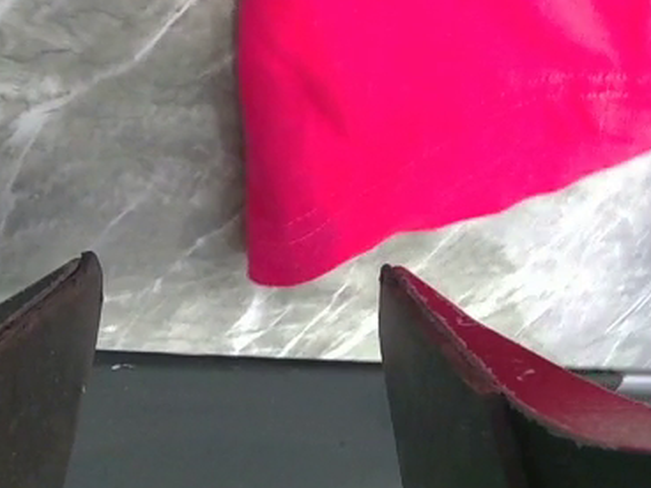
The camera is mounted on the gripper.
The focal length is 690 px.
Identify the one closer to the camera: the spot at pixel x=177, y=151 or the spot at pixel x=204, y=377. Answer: The spot at pixel x=177, y=151
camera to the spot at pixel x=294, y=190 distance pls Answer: Approx. 172 mm
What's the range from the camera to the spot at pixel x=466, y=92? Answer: Approx. 190 mm
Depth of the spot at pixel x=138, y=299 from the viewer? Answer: Approx. 187 mm
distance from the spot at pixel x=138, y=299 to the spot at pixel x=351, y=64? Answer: Approx. 85 mm
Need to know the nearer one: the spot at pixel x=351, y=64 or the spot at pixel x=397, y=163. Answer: The spot at pixel x=351, y=64
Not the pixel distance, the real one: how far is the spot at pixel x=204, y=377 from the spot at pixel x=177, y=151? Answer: Approx. 83 mm
